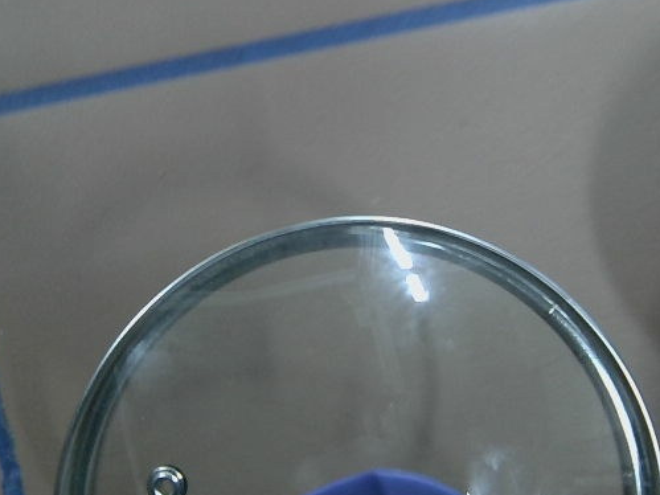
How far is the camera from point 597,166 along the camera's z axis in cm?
27.3

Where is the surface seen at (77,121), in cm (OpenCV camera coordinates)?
(-11.3, -5.7, 27.7)

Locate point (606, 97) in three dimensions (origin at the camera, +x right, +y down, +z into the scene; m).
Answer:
(0.123, -0.067, 0.275)

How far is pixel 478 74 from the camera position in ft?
0.91

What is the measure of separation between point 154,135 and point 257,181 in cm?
5.1

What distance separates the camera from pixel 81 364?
10.68 inches

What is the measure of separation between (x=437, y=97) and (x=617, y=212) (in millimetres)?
94

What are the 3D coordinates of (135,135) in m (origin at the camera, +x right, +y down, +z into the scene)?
(-0.087, -0.050, 0.276)

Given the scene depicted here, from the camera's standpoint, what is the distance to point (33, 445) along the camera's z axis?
26.9 cm

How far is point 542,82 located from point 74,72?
21.0cm

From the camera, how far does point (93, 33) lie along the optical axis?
279mm

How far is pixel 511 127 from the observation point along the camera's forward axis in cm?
27.5

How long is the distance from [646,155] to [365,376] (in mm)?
158

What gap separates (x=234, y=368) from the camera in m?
0.25

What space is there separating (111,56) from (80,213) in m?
0.07

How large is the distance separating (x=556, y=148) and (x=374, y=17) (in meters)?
0.10

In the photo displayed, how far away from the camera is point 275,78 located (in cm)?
27.6

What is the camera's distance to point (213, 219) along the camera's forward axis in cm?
27.3
